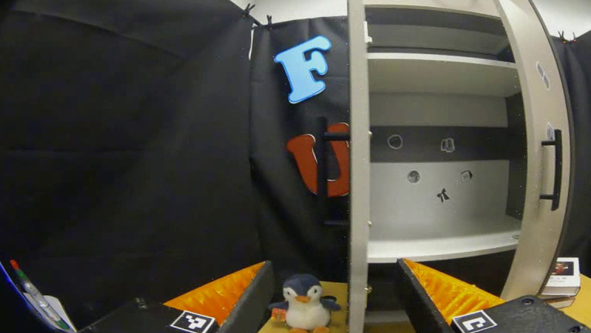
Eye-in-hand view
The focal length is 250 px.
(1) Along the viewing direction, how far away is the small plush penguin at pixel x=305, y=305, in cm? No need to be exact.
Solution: About 62 centimetres.
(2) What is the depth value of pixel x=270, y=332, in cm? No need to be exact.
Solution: About 63 centimetres.
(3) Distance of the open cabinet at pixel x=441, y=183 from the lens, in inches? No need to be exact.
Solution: About 25 inches.
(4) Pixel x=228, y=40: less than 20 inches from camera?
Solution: Nope.
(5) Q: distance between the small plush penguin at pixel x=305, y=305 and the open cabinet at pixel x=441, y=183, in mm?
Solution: About 571 millimetres.
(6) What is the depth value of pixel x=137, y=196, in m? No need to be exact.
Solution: About 0.63 metres.
